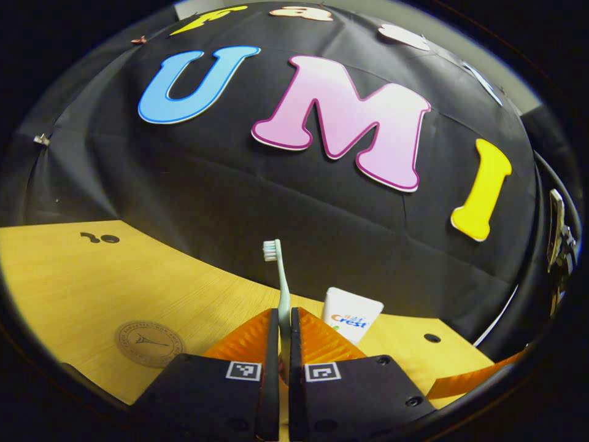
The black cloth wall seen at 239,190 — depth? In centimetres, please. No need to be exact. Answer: 38 cm.
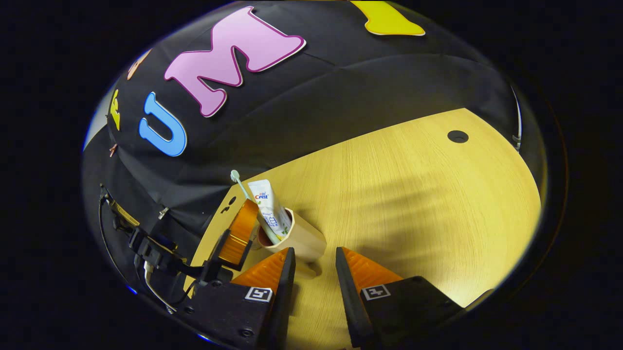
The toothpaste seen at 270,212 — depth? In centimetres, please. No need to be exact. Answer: 20 cm.
